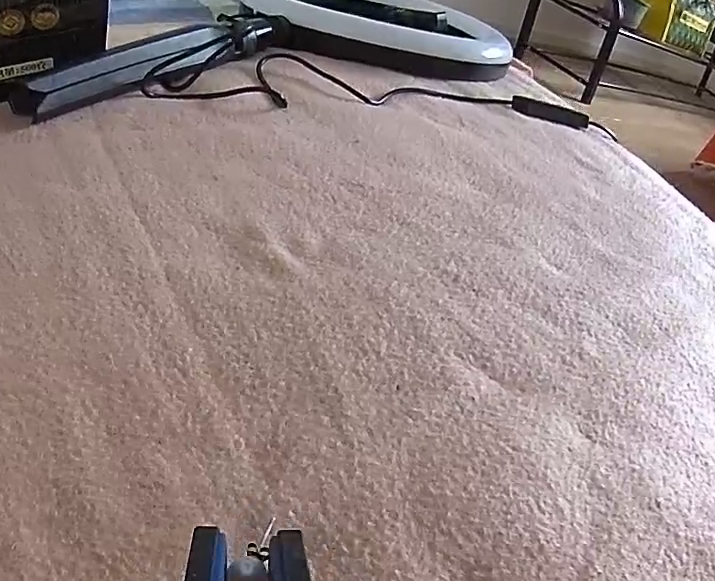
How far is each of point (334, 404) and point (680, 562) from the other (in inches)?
5.42

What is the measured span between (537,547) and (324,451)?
0.074 metres

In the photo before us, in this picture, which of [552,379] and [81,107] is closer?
[552,379]

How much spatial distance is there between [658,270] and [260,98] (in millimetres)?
258

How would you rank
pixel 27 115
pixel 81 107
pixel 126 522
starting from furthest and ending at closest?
pixel 81 107 → pixel 27 115 → pixel 126 522

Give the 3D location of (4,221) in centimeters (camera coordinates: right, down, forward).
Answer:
(-14.6, -3.4, 22.9)

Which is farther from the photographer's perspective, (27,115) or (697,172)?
(697,172)

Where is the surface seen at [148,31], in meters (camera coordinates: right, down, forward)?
(-0.151, -0.208, 0.432)

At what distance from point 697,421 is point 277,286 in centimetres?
19.2

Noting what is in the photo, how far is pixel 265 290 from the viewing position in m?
0.230

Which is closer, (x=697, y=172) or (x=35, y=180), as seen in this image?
(x=35, y=180)

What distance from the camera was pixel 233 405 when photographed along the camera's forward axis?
18.6 cm

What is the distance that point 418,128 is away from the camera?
1.263 feet

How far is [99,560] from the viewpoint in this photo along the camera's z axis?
136 millimetres

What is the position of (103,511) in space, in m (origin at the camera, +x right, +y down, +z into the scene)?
(-0.067, 0.058, 0.147)

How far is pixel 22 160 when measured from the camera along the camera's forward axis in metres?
0.268

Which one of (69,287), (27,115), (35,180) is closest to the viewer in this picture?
(69,287)

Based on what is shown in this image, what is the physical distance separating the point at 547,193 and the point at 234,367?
0.242 m

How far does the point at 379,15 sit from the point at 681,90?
2437 millimetres

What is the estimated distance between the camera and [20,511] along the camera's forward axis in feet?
0.457

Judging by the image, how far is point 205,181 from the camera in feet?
0.924

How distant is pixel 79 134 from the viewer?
0.296 m

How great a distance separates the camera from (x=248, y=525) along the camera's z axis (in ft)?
0.510
